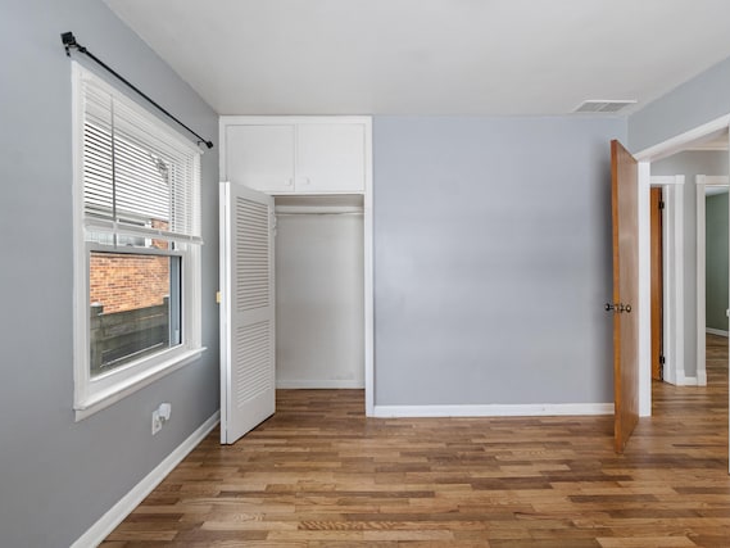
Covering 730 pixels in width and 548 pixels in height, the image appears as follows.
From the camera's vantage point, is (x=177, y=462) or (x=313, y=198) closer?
(x=177, y=462)

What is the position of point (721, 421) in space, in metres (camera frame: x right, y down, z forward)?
(2.82, 1.17, 3.25)

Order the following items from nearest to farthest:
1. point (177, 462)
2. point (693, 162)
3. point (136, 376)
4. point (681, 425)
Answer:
point (136, 376) < point (177, 462) < point (681, 425) < point (693, 162)

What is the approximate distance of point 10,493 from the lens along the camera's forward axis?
1.50 meters

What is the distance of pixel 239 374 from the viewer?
3.10 metres

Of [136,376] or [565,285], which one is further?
[565,285]

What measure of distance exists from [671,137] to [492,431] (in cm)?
247

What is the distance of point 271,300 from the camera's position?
3.58 metres

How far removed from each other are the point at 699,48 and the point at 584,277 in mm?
1719

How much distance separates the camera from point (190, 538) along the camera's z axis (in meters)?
1.96

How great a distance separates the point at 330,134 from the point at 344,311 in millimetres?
1811

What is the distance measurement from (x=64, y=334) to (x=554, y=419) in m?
3.34

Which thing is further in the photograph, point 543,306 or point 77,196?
point 543,306

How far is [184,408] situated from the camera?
285 centimetres

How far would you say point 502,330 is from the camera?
3.48 m

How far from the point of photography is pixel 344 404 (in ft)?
12.6

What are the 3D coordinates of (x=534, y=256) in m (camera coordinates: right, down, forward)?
(1.41, -0.15, 3.46)

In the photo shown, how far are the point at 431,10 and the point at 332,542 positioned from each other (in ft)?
8.36

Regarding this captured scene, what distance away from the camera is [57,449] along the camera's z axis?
5.63 feet

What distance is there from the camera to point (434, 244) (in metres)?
3.49

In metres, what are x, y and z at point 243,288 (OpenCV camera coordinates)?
(-0.90, 0.10, 3.14)

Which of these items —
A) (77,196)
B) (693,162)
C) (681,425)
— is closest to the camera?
(77,196)

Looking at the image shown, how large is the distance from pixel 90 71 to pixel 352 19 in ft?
4.07
